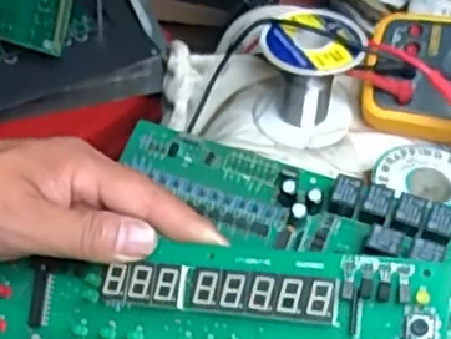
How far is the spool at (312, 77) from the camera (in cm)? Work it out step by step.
Edge pixels: (309, 9), (309, 147)
True size ≈ 9.1 cm
Size in the image = 147 - 9 = 138 px
Focal length ≈ 780 px
Depth = focal length × true size / size in the image = 780 × 9.1 / 138 = 51.4 cm
